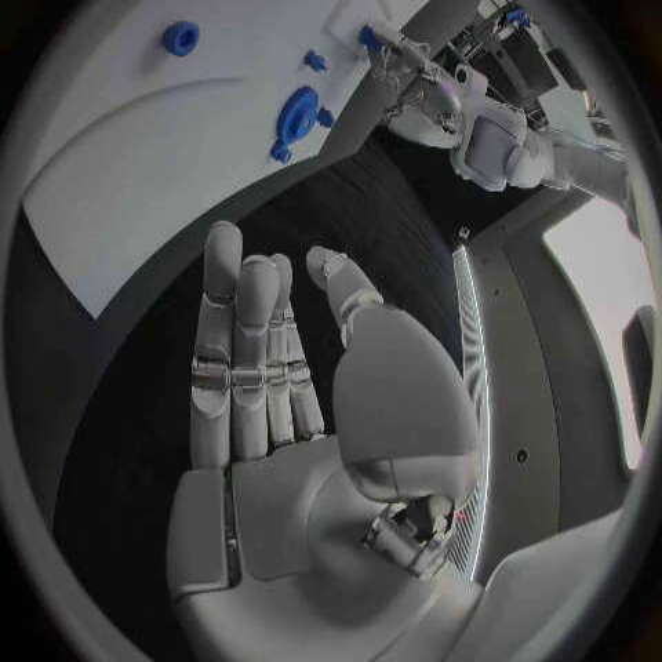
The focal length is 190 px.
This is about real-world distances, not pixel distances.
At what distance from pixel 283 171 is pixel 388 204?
1.550m

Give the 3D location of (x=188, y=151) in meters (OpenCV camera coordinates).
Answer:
(-0.097, -0.102, 0.086)

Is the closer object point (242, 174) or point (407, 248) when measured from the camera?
point (242, 174)

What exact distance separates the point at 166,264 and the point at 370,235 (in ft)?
4.000

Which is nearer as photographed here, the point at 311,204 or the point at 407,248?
the point at 311,204

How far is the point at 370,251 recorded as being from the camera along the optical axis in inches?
44.16

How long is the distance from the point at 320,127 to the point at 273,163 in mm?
105

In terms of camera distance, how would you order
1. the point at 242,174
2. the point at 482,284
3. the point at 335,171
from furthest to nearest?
the point at 482,284 → the point at 335,171 → the point at 242,174

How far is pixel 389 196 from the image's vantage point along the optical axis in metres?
1.560

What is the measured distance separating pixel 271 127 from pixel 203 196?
9.0 cm

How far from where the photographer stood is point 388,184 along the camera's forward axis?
64.89 inches

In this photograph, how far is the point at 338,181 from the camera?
115.4 centimetres

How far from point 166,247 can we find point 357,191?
143.1 cm

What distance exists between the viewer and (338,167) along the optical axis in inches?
47.70

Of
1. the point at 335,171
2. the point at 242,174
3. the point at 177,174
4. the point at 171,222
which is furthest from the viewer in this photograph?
the point at 335,171

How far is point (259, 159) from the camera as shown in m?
0.172

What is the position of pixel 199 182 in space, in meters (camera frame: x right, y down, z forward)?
(-0.108, -0.101, 0.118)

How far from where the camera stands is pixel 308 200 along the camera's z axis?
0.937m

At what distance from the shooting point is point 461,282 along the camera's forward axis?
198.5 centimetres

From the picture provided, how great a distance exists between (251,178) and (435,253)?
2.214m

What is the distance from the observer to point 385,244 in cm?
125.0

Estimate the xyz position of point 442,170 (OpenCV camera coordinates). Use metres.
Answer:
(1.544, -1.690, 1.810)

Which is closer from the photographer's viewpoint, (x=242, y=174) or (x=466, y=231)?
(x=242, y=174)
